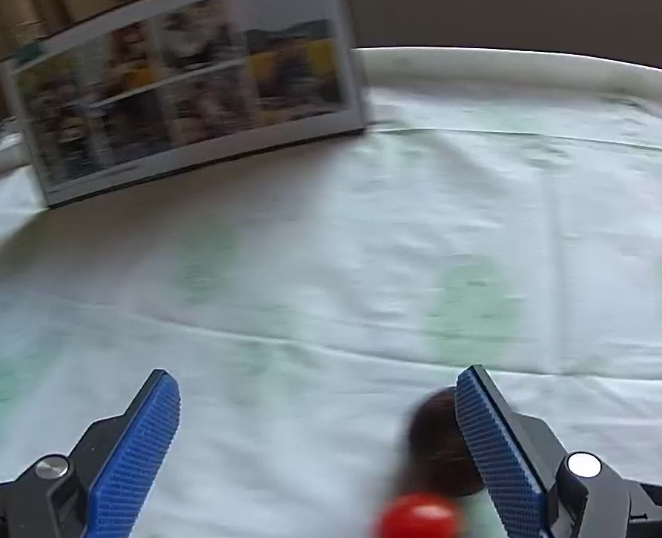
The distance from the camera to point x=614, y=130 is 0.28m.
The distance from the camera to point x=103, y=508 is 0.07m.
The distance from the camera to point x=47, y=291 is 0.27m.
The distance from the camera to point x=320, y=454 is 0.17m.
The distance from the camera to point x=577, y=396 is 0.17m.
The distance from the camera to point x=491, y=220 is 0.25m.
